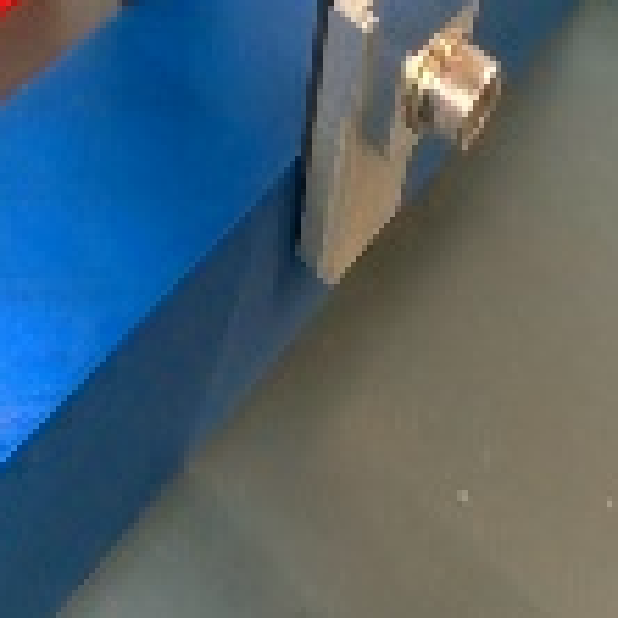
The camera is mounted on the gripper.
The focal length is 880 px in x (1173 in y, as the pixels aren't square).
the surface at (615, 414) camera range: 15.8 cm
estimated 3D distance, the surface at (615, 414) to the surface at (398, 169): 5.5 cm
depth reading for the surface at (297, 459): 14.6 cm
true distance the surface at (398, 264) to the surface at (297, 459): 3.9 cm
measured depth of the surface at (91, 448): 11.1 cm
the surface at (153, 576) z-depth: 13.3 cm
